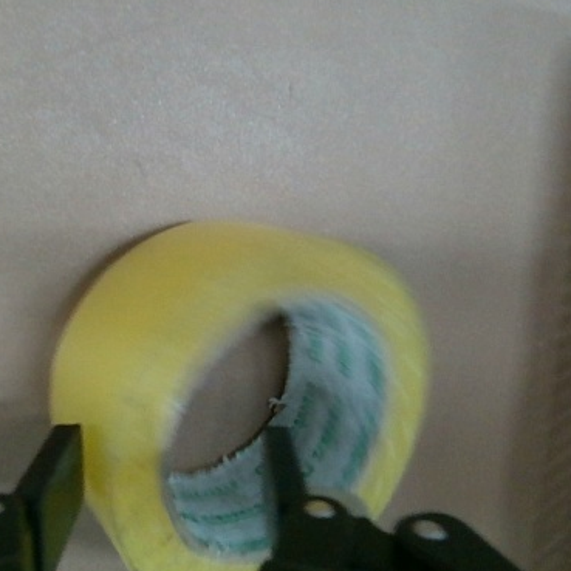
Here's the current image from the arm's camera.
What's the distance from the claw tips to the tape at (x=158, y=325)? 4.5 centimeters.
